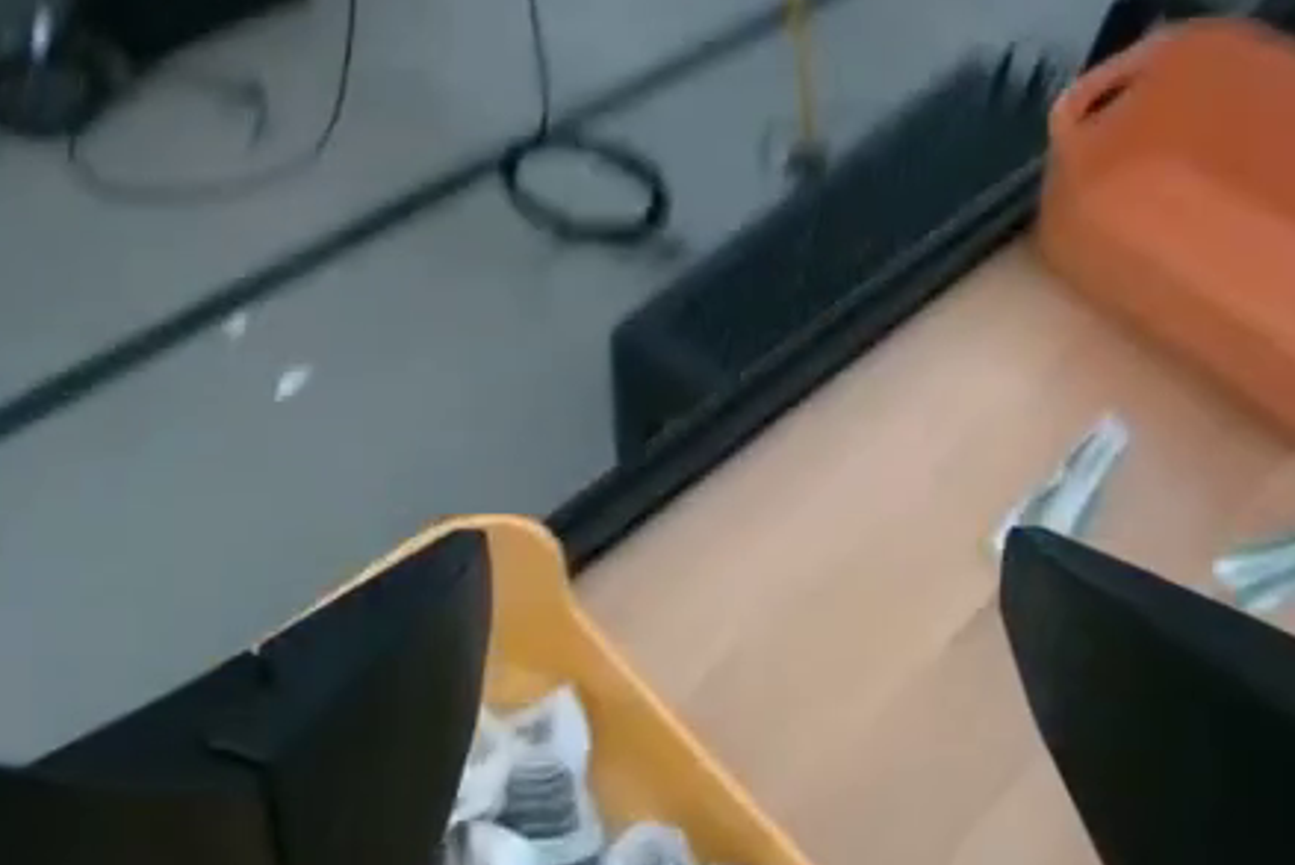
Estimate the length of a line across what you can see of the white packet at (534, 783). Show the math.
Real span ≈ 2.5 cm
Edges: (504, 788), (586, 777)
Span in the image = √((586 - 504)² + (788 - 777)²) = 83 px
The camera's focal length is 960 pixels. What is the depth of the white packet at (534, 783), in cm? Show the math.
Distance from the camera = focal length × real span / span in the image = 960 × 2.5 / 83 = 28.9 cm
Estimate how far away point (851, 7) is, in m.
2.105
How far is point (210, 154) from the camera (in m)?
1.761
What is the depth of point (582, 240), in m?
1.638
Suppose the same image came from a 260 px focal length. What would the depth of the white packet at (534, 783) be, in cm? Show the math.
Distance from the camera = focal length × real span / span in the image = 260 × 2.5 / 83 = 7.8 cm
